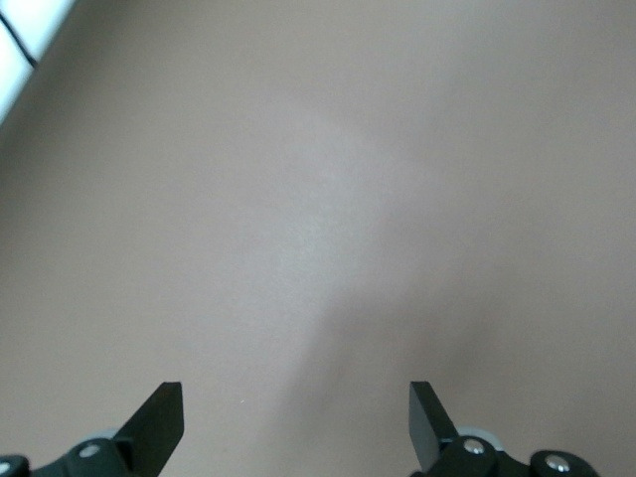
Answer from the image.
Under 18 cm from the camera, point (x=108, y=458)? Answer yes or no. Yes.
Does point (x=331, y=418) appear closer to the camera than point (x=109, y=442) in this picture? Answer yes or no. No.
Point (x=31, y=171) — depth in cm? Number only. 33.0
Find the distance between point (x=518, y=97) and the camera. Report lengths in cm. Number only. 30.8
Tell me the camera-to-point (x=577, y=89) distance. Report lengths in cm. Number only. 30.5
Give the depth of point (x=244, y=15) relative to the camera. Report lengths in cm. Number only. 32.5
